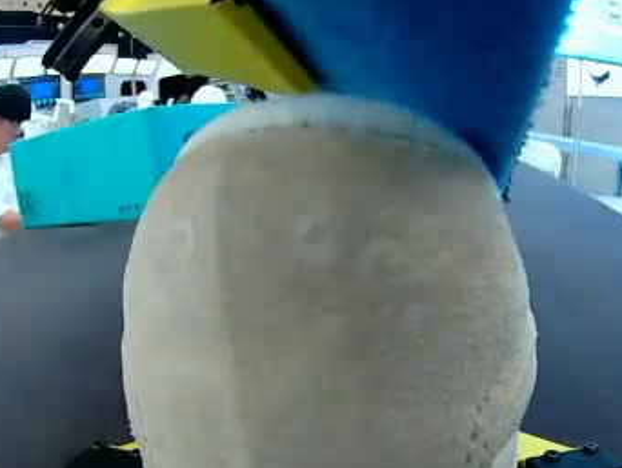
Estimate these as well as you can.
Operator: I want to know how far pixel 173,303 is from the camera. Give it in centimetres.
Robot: 5.1 centimetres.
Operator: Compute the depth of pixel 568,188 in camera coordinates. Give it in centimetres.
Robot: 60.0 centimetres.
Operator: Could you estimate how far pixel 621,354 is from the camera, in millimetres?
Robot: 162 millimetres.
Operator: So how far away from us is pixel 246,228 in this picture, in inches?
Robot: 1.9 inches.
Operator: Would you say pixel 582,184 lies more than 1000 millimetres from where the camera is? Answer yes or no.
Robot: Yes.
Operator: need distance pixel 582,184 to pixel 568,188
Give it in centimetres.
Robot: 264.1 centimetres.
